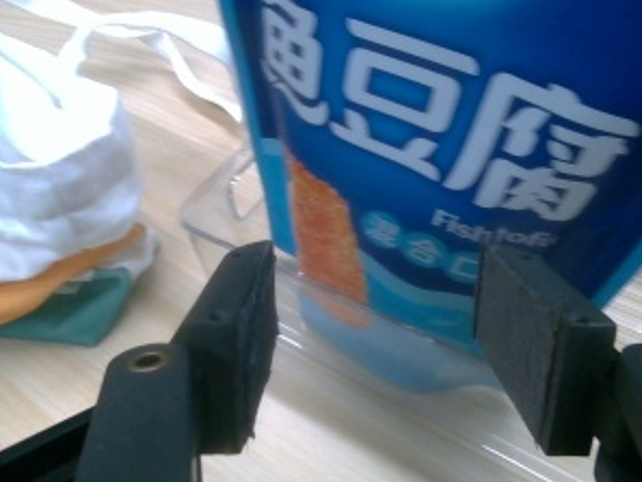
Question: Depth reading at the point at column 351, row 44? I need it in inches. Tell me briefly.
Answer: Approximately 5.0 inches.

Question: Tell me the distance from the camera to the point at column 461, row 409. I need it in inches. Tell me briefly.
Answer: Around 9.1 inches.

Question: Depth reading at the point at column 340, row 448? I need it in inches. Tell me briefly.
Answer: 8.7 inches or so.

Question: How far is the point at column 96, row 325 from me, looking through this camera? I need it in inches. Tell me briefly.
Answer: Estimated at 9.9 inches.

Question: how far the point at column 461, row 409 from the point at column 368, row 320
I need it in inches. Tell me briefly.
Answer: They're about 2.9 inches apart.

